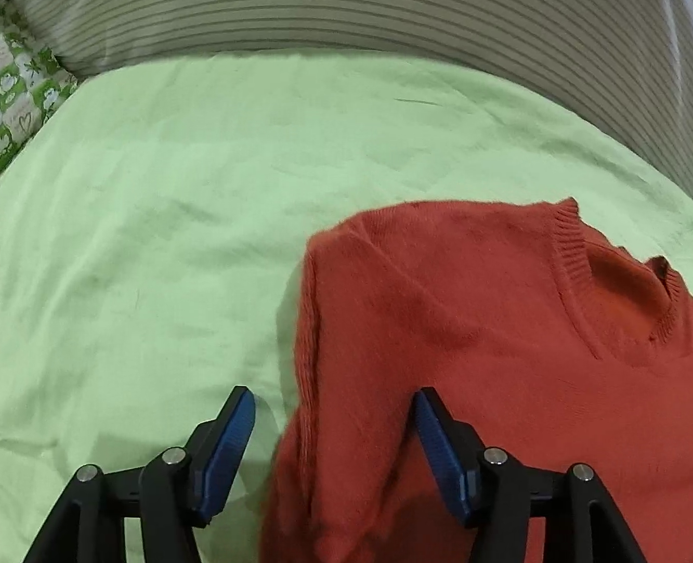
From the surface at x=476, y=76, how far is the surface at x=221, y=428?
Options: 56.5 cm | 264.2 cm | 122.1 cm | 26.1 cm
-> 26.1 cm
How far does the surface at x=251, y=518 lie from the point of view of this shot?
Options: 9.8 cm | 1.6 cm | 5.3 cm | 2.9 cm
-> 9.8 cm
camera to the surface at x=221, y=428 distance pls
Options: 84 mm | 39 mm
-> 84 mm
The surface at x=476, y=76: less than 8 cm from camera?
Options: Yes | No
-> No
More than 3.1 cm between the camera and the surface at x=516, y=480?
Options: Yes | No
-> Yes
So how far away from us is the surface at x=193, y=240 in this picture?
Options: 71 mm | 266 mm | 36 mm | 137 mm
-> 137 mm
